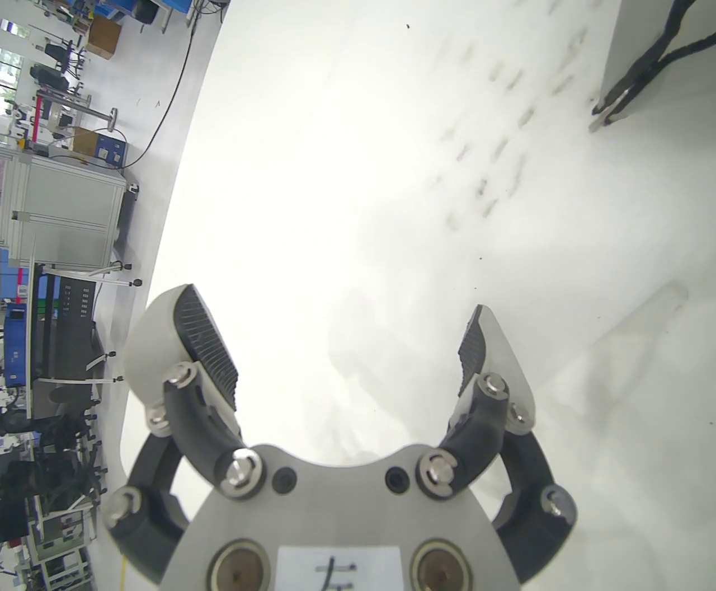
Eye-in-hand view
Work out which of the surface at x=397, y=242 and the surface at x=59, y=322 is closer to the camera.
surface at x=397, y=242
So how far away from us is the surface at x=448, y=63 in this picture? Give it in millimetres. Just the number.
139
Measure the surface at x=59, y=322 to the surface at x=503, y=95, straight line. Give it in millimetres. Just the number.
3207
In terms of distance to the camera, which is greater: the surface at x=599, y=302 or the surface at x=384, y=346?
surface at x=384, y=346
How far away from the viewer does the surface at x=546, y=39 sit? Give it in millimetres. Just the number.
113
